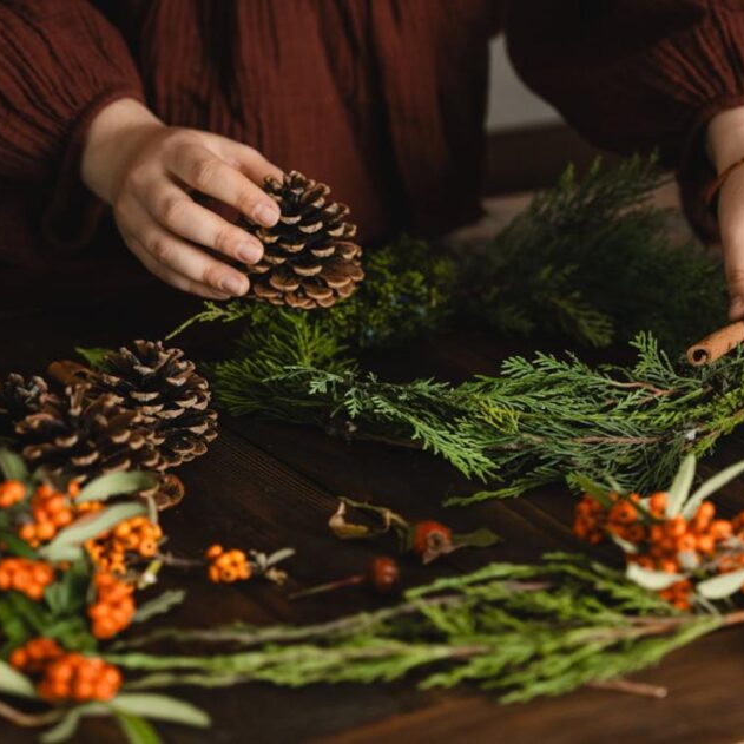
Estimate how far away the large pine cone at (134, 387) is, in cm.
88.1
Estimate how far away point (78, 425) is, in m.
0.787
